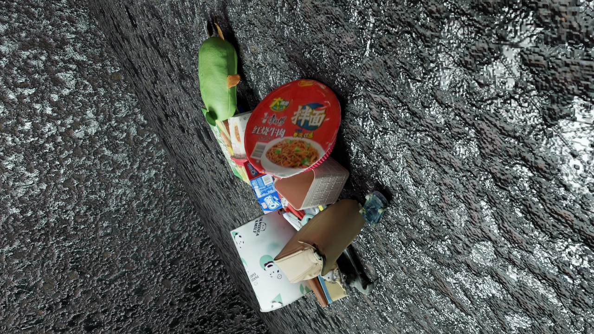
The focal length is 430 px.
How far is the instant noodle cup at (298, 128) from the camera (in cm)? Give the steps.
Edges: (292, 81), (292, 176)
True size ≈ 17.1 cm
Apparent size = 176 − 81 = 95 px
Distance from the camera = focal length × true size / apparent size = 430 × 17.1 / 95 = 77.4 cm
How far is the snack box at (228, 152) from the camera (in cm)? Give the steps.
Edges: (216, 120), (247, 183)
True size ≈ 19.5 cm
Apparent size = √((247 − 216)² + (183 − 120)²) = 70 px
Distance from the camera = focal length × true size / apparent size = 430 × 19.5 / 70 = 119.8 cm
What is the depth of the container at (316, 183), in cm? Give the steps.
Edges: (285, 198), (348, 172)
True size ≈ 13.5 cm
Apparent size = √((348 − 285)² + (198 − 172)²) = 68 px
Distance from the camera = focal length × true size / apparent size = 430 × 13.5 / 68 = 85.4 cm
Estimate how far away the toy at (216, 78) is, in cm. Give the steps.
Edges: (215, 19), (224, 120)
True size ≈ 23.9 cm
Apparent size = √((224 − 215)² + (120 − 19)²) = 101 px
Distance from the camera = focal length × true size / apparent size = 430 × 23.9 / 101 = 101.8 cm
